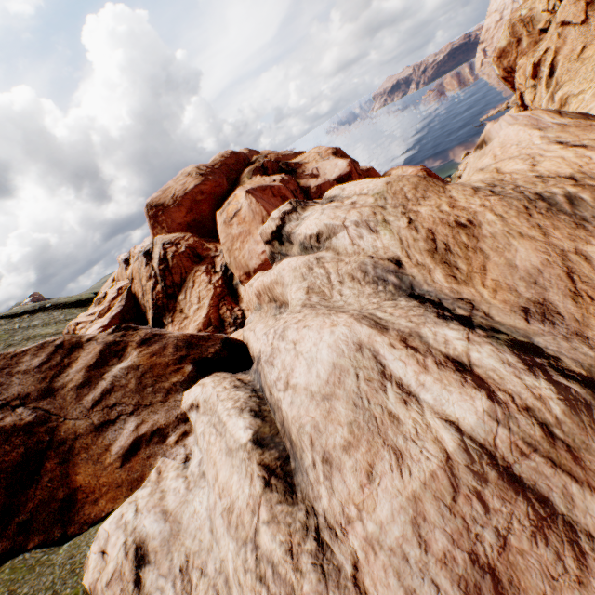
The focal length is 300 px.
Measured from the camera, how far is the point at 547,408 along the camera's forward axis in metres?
2.00

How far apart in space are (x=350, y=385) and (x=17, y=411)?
16.0 ft

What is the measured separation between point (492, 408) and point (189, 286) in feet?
124

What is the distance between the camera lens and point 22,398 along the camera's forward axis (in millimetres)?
4434

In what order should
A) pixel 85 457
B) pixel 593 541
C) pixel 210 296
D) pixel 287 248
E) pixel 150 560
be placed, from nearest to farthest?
pixel 593 541 < pixel 150 560 < pixel 85 457 < pixel 287 248 < pixel 210 296

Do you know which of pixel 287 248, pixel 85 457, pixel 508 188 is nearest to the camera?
pixel 508 188

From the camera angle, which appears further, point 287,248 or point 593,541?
point 287,248

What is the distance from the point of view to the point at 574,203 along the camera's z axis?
10.0 ft

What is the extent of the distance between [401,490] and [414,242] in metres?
2.55

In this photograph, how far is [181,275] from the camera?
3716 cm

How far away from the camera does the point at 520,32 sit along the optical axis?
3728 centimetres

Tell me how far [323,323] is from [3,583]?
402 cm

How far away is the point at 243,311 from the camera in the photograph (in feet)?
112

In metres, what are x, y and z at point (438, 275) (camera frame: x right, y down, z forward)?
(1.49, -0.23, 3.14)

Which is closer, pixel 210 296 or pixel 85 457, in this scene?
pixel 85 457

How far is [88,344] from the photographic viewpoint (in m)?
5.16

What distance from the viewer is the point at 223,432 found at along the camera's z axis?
3113 millimetres

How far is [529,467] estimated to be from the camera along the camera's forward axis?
1878mm

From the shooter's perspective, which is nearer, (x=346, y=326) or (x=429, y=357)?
(x=429, y=357)

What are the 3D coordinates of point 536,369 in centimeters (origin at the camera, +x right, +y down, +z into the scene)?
(176, 53, 219)

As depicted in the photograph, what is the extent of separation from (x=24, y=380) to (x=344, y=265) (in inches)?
206

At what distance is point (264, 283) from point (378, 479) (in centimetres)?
375

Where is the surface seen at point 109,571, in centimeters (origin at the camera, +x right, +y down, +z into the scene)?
(-169, 246, 267)
